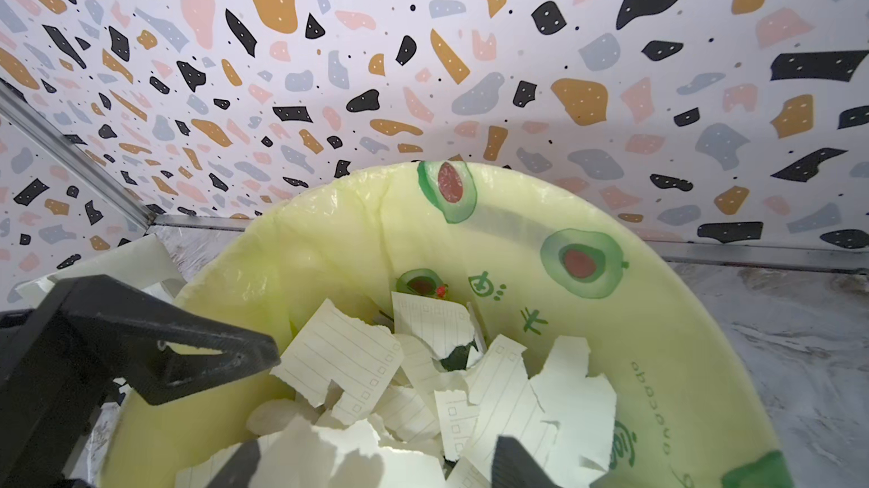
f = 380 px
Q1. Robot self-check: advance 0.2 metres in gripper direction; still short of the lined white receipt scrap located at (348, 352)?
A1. No.

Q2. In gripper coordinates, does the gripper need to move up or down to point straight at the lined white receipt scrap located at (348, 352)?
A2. down

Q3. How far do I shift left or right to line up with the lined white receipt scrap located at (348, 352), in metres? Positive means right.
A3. -0.02

